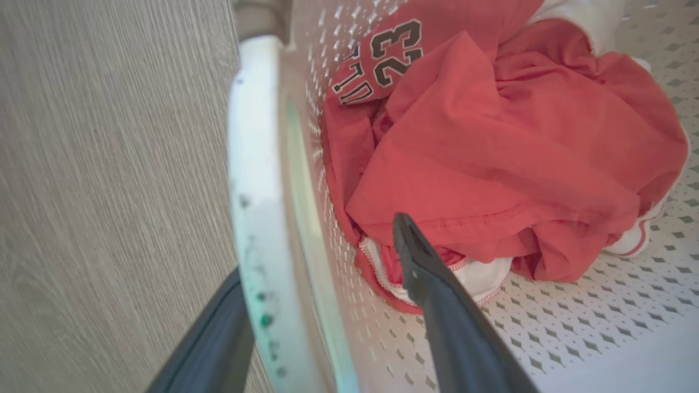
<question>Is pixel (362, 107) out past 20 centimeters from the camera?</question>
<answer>no</answer>
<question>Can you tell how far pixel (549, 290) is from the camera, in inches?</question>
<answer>Pixel (549, 290) sits about 7.2 inches away.</answer>
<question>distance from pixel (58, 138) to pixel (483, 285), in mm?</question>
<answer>Looks like 323 millimeters.</answer>
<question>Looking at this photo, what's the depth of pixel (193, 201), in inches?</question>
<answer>I'd say 8.0 inches.</answer>
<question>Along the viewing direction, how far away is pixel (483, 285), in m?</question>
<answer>It's roughly 0.182 meters from the lens.</answer>
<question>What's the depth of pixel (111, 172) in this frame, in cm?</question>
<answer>That's 19.3 centimeters.</answer>
